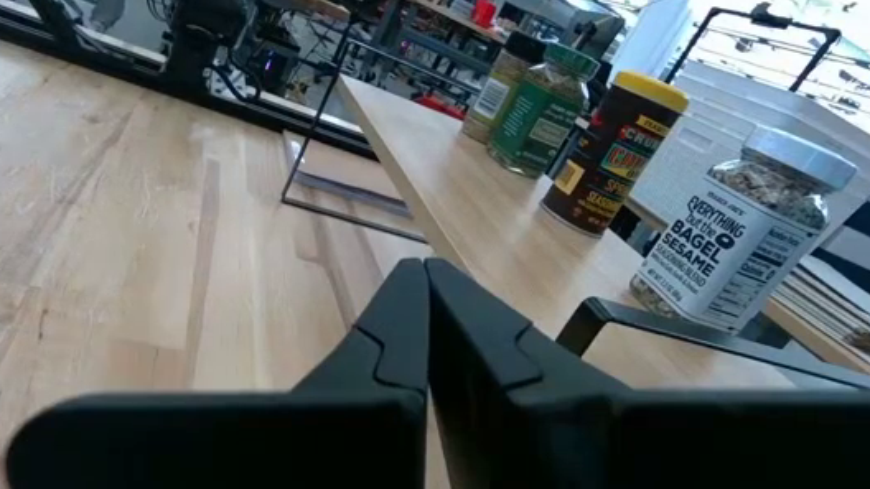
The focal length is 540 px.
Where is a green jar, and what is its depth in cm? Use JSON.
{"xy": [547, 104], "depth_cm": 43.4}
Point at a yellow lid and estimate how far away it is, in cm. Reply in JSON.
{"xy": [646, 88], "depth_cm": 34.9}
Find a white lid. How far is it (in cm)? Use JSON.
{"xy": [796, 153], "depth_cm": 24.6}
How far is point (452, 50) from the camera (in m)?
4.86
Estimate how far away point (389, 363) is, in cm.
6.4
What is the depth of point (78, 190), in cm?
43.0
